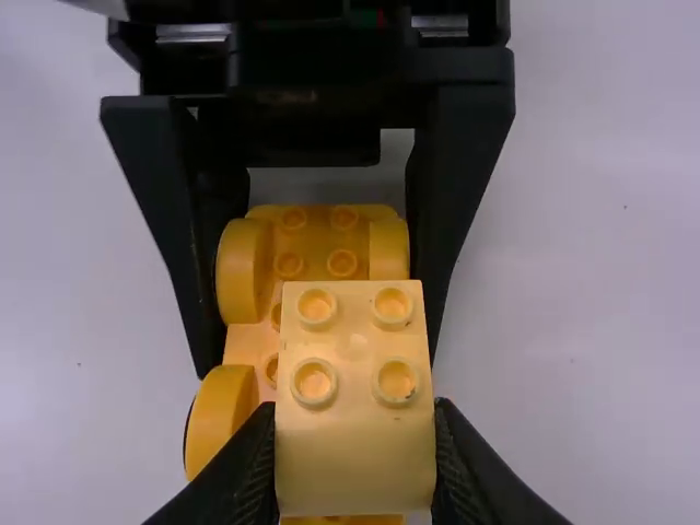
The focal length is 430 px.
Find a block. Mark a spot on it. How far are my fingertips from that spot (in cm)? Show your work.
Where the fingertips would meet: at (354, 424), depth ≈ 9.5 cm
Block: at (353, 415), depth ≈ 8.6 cm
Forward = object depth - fingertip depth = 8.6 - 9.5 = -0.9 cm
Right of the fingertips ≈ 0.0 cm
Down from the fingertips ≈ -0.5 cm
Distance = sqrt(forward^2 + right^2 + down^2) = sqrt((-0.9)^2 + 0.0^2 + (-0.5)^2) = 1.0 cm
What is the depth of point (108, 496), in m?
0.127
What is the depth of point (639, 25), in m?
0.201
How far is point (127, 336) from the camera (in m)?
0.149
